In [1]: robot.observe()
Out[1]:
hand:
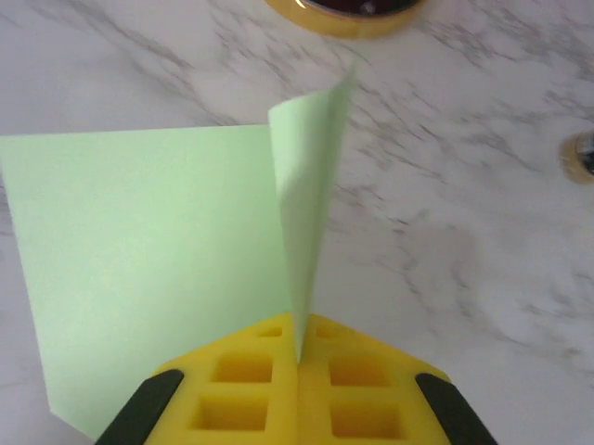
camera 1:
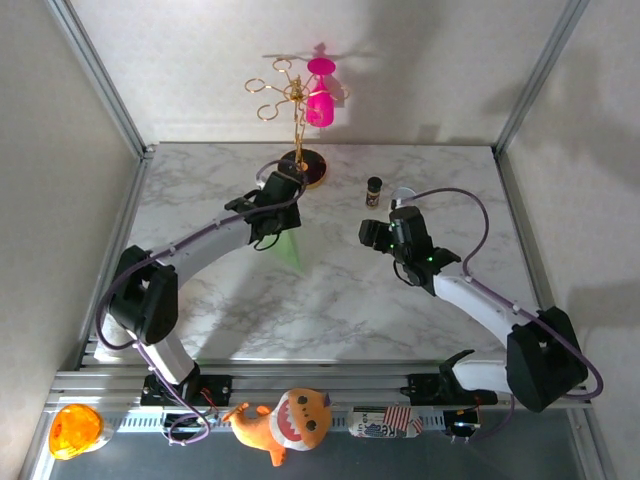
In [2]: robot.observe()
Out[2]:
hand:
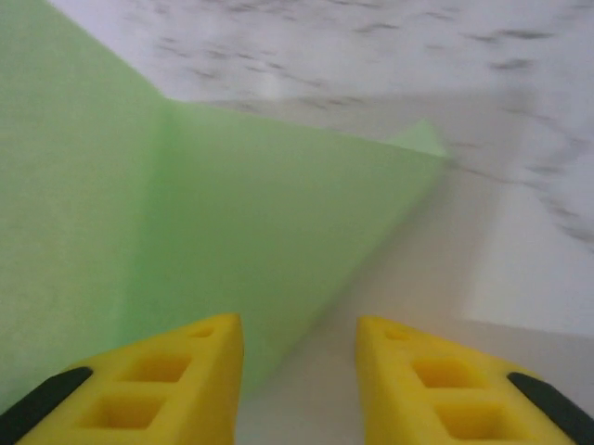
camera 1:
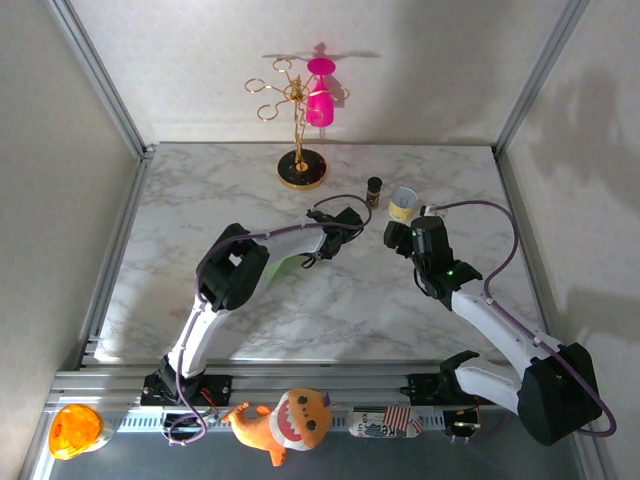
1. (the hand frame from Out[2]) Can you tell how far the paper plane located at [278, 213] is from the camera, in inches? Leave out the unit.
4.0
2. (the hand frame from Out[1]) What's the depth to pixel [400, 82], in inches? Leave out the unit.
10.1
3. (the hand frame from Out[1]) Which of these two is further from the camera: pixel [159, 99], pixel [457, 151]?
pixel [457, 151]
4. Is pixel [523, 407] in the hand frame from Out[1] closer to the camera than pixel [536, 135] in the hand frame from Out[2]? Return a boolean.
false
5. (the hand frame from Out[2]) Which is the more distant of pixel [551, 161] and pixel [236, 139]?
pixel [236, 139]
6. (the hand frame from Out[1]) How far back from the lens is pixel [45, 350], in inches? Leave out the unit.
7.4
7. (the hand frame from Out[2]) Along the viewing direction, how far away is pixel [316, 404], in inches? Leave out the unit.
3.9
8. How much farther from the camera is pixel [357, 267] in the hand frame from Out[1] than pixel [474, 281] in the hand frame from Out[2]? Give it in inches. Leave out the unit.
5.9
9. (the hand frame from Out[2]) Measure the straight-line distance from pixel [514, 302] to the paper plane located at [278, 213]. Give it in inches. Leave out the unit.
2.4
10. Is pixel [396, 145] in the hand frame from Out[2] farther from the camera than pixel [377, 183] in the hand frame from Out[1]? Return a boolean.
false
